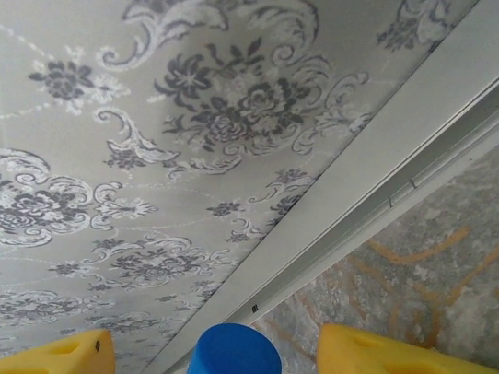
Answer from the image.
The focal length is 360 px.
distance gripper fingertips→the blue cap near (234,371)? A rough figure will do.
About 2 cm
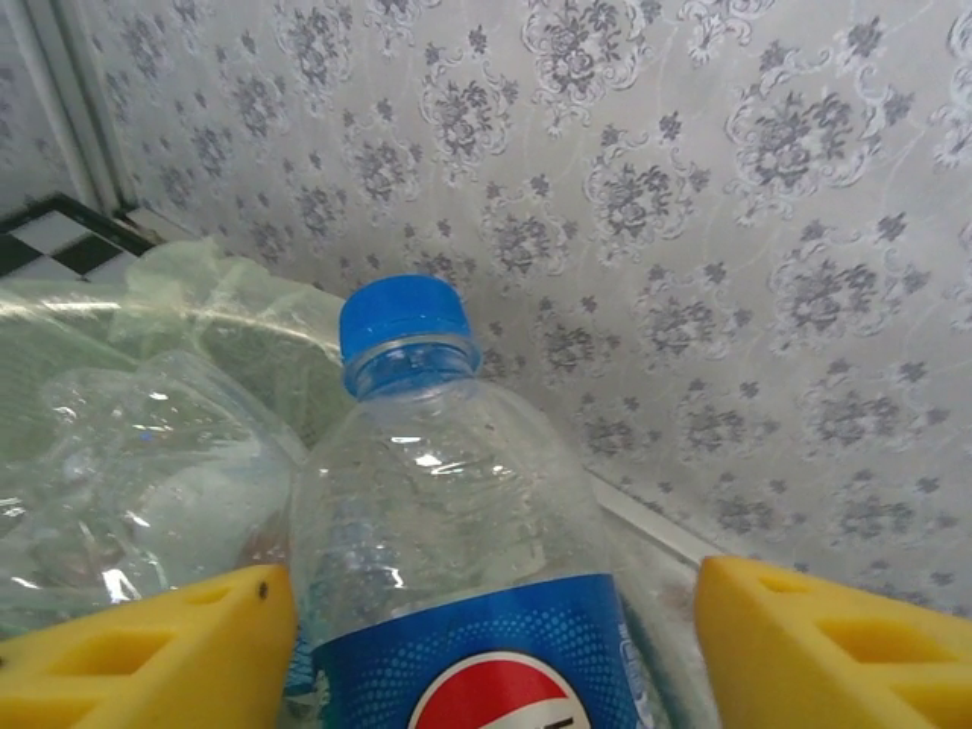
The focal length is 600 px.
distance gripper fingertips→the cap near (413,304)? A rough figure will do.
About 6 cm
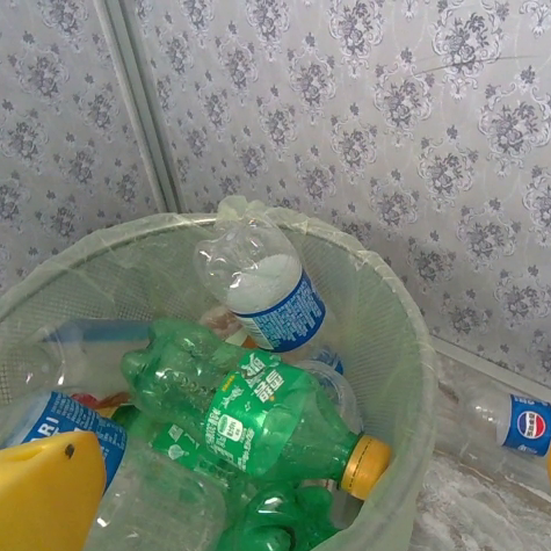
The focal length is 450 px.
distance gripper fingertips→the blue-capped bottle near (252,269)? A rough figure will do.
About 20 cm
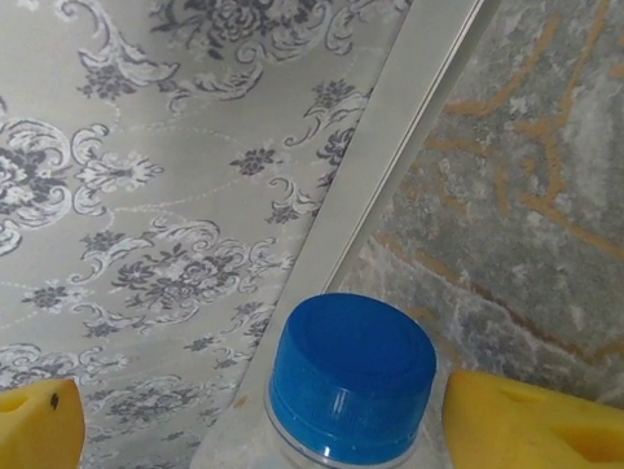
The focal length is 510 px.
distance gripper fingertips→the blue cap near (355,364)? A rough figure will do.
About 2 cm
